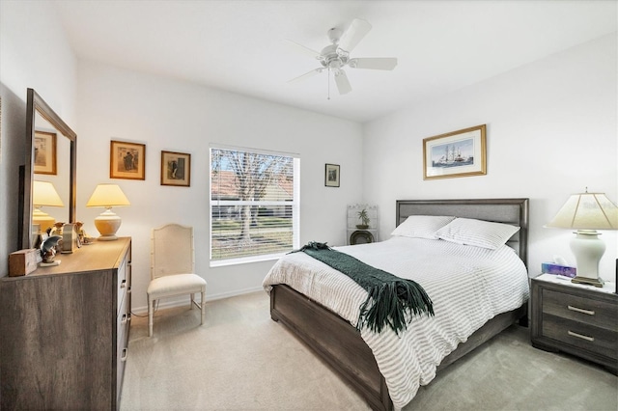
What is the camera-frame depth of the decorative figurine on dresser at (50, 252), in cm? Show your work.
Edges: (51, 235), (49, 266)
Actual size across the view ≈ 17.6 cm
Apparent size = √((51 - 49)² + (266 - 235)²) = 31 px
Focal length ≈ 260 px
Distance = focal length × actual size / apparent size = 260 × 17.6 / 31 = 147.6 cm
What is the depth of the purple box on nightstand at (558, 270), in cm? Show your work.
Edges: (541, 267), (576, 272)
Actual size across the view ≈ 32.6 cm
Apparent size = √((576 - 541)² + (272 - 267)²) = 35 px
Distance = focal length × actual size / apparent size = 260 × 32.6 / 35 = 242.2 cm
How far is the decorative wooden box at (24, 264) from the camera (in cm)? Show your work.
Edges: (7, 259), (41, 259)
Actual size across the view ≈ 16.2 cm
Apparent size = 41 - 7 = 34 px
Distance = focal length × actual size / apparent size = 260 × 16.2 / 34 = 123.9 cm
